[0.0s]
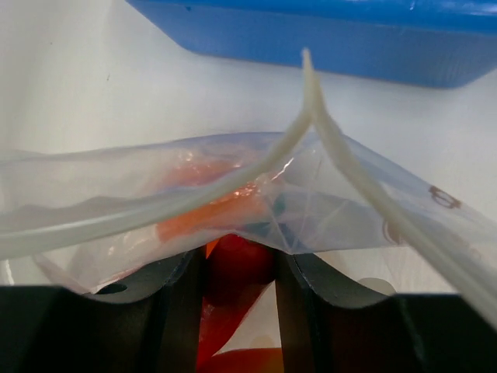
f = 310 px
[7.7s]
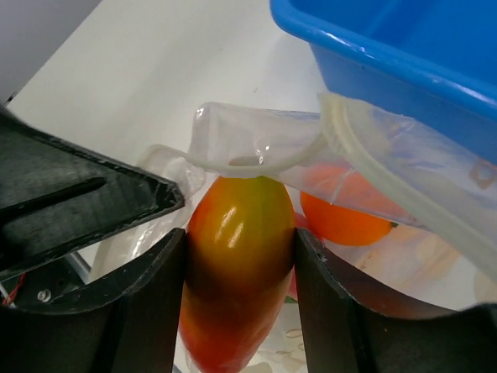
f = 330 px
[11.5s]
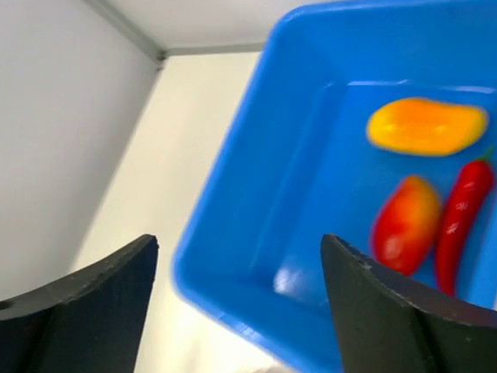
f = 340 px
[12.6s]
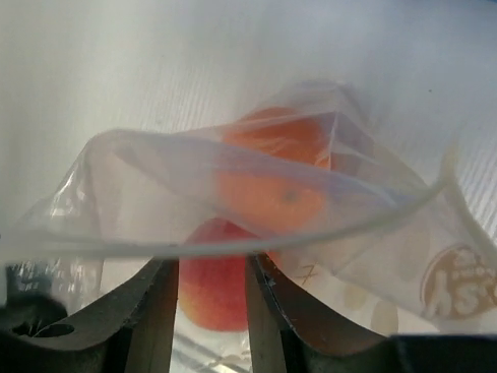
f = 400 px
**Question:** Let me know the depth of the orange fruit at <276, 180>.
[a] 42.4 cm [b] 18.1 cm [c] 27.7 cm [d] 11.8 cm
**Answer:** [c] 27.7 cm

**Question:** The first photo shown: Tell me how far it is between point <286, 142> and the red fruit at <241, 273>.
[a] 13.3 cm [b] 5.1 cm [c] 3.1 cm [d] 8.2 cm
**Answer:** [a] 13.3 cm

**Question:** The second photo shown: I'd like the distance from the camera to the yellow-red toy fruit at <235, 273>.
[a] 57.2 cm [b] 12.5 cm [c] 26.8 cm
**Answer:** [b] 12.5 cm

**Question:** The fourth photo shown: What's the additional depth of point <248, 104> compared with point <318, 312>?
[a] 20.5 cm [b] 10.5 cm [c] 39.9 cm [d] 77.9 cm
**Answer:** [a] 20.5 cm

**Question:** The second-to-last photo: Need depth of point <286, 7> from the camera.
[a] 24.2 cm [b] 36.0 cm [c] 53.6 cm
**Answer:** [c] 53.6 cm

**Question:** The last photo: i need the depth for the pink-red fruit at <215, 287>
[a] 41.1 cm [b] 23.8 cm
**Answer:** [b] 23.8 cm

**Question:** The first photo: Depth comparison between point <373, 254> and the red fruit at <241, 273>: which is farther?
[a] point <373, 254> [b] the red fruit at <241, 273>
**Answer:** [a] point <373, 254>

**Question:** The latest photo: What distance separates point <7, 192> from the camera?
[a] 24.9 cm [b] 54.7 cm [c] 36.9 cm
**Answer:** [c] 36.9 cm

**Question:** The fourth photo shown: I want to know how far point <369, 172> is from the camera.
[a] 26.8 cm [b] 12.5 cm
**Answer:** [a] 26.8 cm

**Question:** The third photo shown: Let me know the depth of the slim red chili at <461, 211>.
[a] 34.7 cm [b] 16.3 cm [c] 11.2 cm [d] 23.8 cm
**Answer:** [a] 34.7 cm

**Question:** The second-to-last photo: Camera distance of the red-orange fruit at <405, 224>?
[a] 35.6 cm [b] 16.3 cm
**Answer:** [a] 35.6 cm

